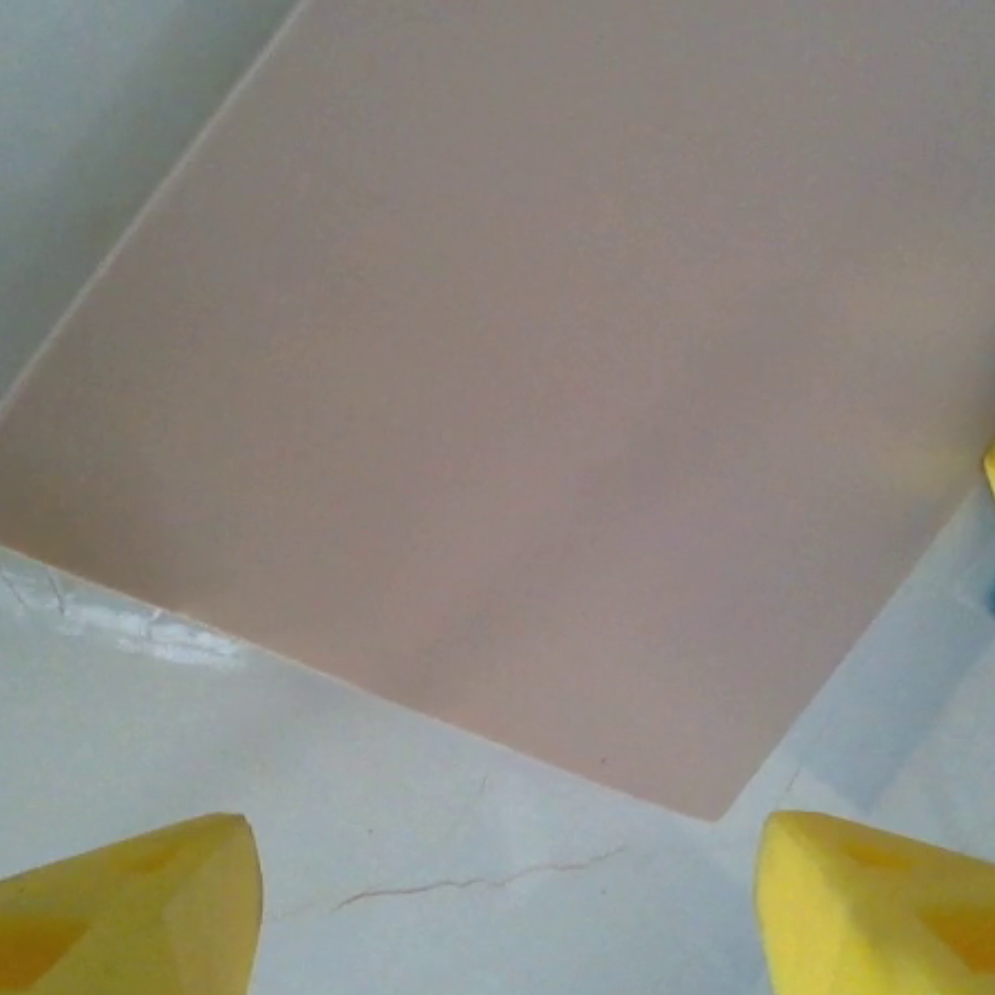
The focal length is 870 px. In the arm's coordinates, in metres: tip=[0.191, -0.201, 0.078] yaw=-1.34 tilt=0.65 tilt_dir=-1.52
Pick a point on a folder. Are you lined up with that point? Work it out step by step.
Folder: at (621, 376)
Spot straight below the gripper: (264, 583)
Gap right in the image ~ 0.072 m
Gap up in the image ~ 0.017 m
Image right, in the arm's axes = (cos(yaw), sin(yaw)) = (cos(-1.34), sin(-1.34)) = (0.229, -0.973)
Image up, in the arm's axes = (-sin(yaw), cos(yaw)) = (0.973, 0.229)
Move = gap right * image right + gap up * image up = 0.072 * (0.229, -0.973) + 0.017 * (0.973, 0.229) = (0.033, -0.066) m
Target = tip + move = (0.191, -0.201) + (0.033, -0.066) = (0.224, -0.267) m
Distance to move = sqrt(0.033**2 + (-0.066)**2) = 0.074 m
Lined up (within 0.02 m)? 0.074 >= 0.02, so no
